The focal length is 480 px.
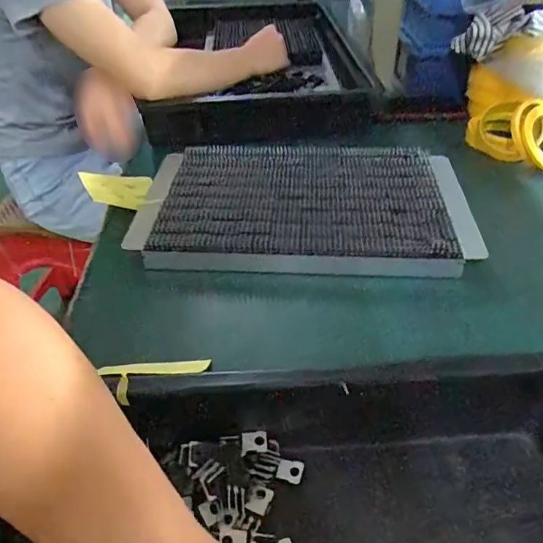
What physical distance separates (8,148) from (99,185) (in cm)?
36.4

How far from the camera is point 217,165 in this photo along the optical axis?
611mm

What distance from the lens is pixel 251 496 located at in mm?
314

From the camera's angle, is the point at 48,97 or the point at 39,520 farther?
the point at 48,97

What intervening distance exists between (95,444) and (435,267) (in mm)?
373

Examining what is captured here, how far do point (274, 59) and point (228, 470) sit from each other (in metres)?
0.91

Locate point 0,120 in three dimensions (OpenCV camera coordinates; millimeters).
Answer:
(-471, -262, 835)

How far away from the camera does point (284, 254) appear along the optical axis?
49.5cm

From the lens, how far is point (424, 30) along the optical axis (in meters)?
0.81

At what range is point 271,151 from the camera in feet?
2.07

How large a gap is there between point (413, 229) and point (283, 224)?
142 mm

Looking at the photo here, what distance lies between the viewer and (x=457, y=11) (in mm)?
768

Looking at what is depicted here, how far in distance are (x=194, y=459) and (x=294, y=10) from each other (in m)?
1.25

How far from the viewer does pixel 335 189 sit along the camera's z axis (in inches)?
22.99

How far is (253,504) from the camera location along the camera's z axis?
31.2cm

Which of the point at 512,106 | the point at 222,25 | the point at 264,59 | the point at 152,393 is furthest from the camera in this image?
the point at 222,25

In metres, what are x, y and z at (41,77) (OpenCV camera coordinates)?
(-0.376, -0.317, 0.787)

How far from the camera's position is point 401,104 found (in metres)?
0.79

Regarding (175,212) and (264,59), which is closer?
(175,212)

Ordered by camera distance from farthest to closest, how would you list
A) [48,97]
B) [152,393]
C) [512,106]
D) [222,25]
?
[222,25] → [48,97] → [512,106] → [152,393]

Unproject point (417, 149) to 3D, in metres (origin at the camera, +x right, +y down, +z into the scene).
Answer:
(0.195, -0.162, 0.642)

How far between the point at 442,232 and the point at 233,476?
0.34 metres

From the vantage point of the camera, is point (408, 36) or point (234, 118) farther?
point (408, 36)
